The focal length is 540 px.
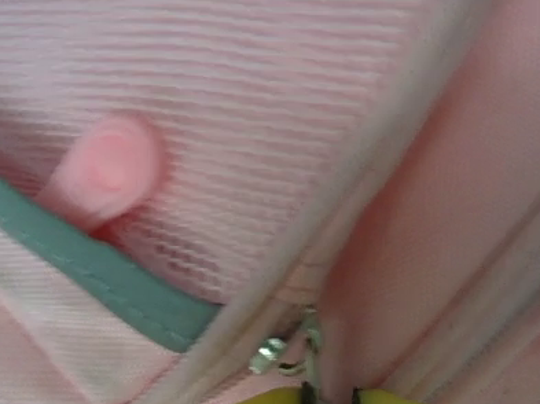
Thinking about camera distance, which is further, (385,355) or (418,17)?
(385,355)

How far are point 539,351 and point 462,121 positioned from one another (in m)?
0.051

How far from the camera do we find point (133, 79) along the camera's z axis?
3.45 inches

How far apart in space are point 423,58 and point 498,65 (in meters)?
0.021

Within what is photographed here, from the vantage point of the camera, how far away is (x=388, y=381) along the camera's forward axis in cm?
9.3

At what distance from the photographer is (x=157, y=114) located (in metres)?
0.086

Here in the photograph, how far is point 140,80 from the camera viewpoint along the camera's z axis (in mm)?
87

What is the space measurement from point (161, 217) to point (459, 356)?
0.058 m

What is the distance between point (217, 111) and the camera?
0.083 metres

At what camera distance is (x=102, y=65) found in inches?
3.50

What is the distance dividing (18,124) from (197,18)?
3.4 centimetres

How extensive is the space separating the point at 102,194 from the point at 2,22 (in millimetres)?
34

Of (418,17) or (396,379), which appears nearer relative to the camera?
(418,17)

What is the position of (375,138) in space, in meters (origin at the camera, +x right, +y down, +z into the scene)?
(0.015, -0.009, 0.078)

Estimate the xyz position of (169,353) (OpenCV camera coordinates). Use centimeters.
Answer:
(-1.6, 2.5, 8.9)

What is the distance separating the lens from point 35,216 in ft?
0.289

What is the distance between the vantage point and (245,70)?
0.081m

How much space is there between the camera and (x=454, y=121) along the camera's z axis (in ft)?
0.294

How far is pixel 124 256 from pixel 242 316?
2.1 cm

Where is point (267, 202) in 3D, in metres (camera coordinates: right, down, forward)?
(0.000, 0.000, 0.082)
